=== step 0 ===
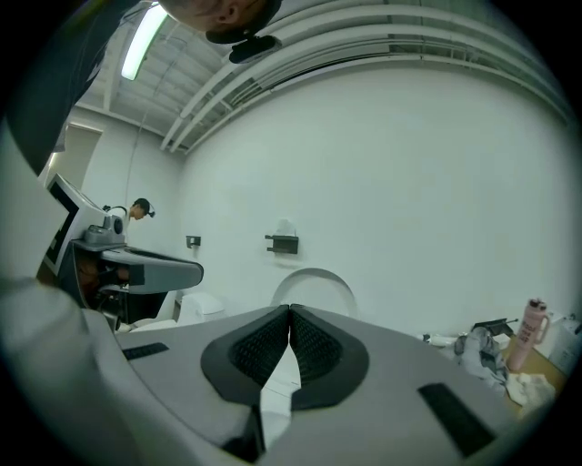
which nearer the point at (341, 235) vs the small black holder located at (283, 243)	point at (341, 235)
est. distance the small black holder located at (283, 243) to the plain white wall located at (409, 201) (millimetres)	690
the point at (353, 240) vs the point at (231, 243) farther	point at (231, 243)
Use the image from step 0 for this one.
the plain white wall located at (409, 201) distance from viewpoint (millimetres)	525
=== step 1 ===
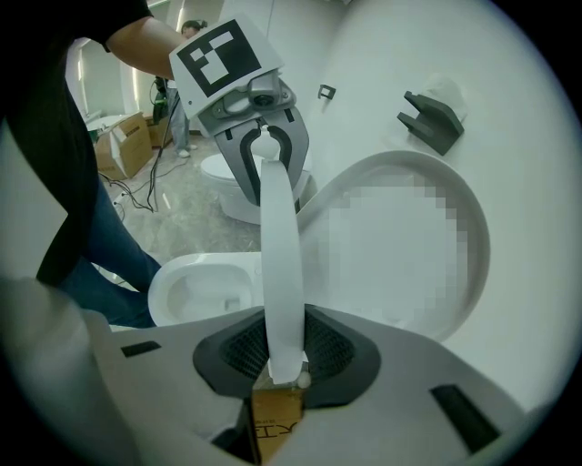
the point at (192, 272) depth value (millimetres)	496
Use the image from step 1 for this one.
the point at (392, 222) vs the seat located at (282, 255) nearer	seat located at (282, 255)
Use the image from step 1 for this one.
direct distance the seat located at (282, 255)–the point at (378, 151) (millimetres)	624
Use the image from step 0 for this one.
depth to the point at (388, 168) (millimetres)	583
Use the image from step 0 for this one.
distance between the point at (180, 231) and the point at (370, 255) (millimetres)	2313
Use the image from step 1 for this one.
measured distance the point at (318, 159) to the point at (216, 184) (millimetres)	821
